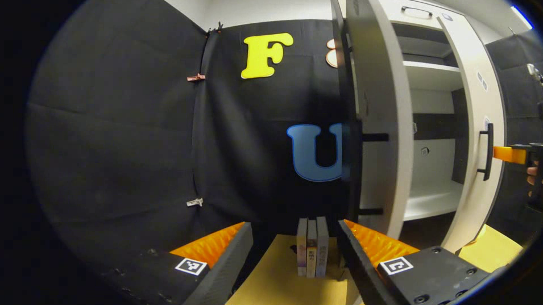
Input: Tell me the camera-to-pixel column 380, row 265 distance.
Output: 6.3 cm
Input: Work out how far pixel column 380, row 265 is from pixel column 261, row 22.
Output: 125.2 cm
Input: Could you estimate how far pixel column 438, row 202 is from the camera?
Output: 40.0 cm
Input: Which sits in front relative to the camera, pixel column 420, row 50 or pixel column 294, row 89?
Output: pixel column 420, row 50
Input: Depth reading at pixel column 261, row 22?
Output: 84.7 cm
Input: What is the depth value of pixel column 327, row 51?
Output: 79.5 cm
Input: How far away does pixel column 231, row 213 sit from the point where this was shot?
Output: 96.3 cm
